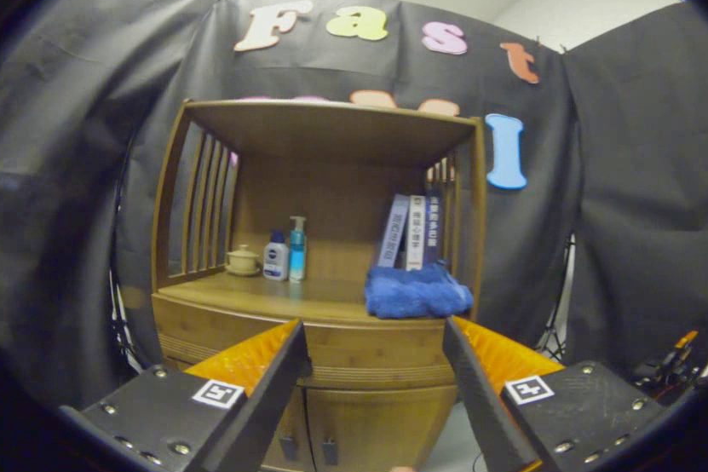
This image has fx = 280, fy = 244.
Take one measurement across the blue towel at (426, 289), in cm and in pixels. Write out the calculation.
Real size ≈ 17.6 cm
Edge pixels: (365, 292), (466, 288)
Apparent size = sqrt((466 - 365)^2 + (292 - 288)^2) = 101 px
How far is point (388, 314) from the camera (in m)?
0.43
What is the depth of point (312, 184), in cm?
80.9
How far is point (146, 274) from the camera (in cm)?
66.9
